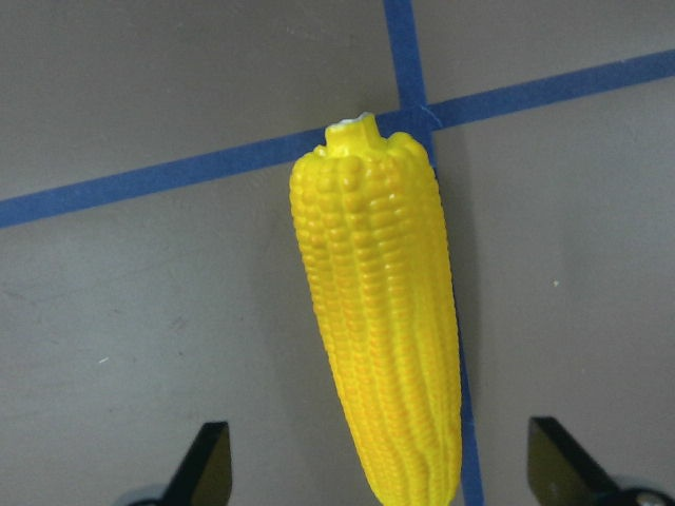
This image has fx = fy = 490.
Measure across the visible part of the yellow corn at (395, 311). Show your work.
Real span ≈ 4.7 cm
Edge pixels: (320, 327), (452, 300)
Span in the image = √((452 - 320)² + (327 - 300)²) = 135 px
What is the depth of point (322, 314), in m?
0.170
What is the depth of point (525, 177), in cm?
19.5
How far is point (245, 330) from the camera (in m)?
0.207
